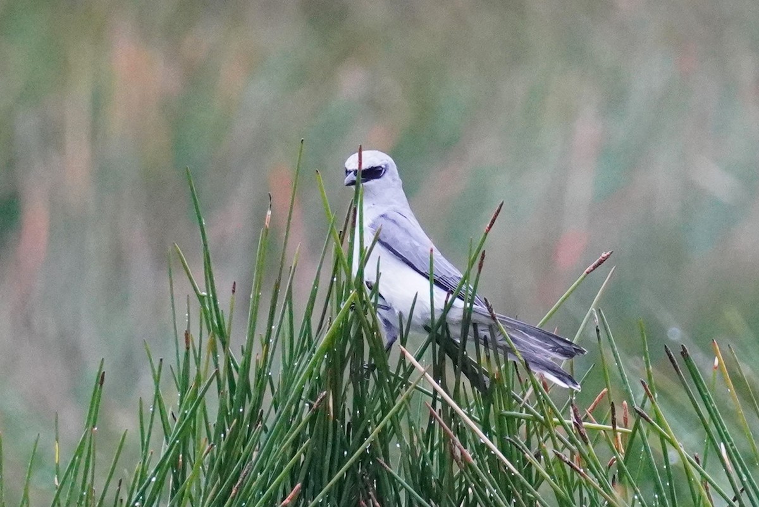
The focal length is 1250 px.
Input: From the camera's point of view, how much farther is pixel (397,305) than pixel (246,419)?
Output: About 26.6 centimetres.
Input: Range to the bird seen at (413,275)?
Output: About 94.8 centimetres.
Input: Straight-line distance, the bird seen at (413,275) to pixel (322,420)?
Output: About 30.0 centimetres.
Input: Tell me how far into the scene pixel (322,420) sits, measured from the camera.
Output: About 66.2 centimetres.
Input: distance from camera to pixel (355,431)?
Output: About 67.1 centimetres.
